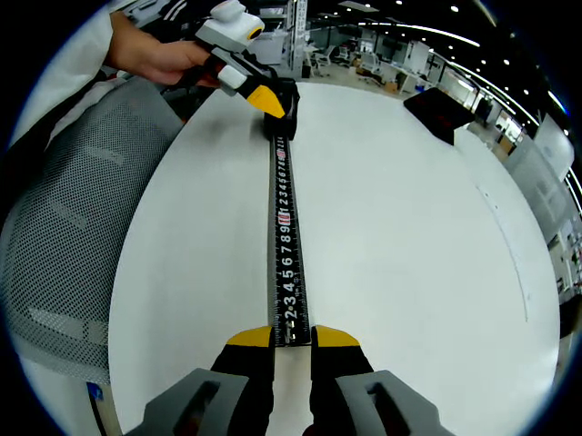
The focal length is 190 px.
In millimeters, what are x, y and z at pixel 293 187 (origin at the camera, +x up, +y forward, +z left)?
(46, 203, 1)

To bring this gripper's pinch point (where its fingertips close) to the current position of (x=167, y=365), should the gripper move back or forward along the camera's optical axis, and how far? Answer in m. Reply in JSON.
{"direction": "back", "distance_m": 0.026}

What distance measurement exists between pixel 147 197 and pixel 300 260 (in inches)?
8.24

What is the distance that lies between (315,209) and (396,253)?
9.4 centimetres

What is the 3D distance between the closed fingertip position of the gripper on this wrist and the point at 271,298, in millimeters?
27

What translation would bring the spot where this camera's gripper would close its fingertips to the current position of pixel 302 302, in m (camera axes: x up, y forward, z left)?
(0.009, 0.008, -0.002)

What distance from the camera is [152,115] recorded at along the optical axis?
0.23 metres

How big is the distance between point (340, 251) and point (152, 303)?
0.577 ft

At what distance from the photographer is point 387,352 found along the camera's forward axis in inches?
4.73

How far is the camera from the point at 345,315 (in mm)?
138

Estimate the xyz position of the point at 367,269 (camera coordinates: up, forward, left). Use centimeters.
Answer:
(-3.4, 16.0, -6.5)

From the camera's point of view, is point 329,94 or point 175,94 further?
point 175,94

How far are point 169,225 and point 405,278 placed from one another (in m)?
0.24

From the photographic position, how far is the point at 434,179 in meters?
0.24

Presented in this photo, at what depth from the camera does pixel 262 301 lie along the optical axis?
14.1 cm

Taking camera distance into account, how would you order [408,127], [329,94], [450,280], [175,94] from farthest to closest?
1. [175,94]
2. [329,94]
3. [408,127]
4. [450,280]

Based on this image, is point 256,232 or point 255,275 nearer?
point 255,275

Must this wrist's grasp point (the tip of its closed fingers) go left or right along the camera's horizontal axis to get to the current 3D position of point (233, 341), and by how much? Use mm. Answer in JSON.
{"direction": "left", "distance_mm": 34}

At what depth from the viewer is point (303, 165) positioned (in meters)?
0.23

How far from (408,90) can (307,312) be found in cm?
477.4

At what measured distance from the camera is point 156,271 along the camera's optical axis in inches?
5.59

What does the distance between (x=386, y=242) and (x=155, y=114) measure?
1.374 feet

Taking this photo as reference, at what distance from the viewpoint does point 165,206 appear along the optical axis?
18.7 cm

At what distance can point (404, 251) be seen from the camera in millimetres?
171

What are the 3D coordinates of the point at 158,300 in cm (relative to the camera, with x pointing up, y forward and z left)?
(-6.0, 12.8, 11.6)

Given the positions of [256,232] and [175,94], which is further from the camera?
[175,94]

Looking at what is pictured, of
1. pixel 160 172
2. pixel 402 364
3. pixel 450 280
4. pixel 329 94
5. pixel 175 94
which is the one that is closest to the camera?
pixel 402 364
